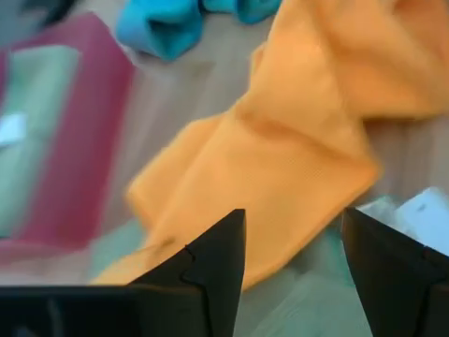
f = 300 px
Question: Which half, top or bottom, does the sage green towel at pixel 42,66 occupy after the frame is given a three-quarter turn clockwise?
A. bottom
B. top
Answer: A.

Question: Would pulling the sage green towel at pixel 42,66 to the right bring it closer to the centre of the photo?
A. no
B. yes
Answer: B.

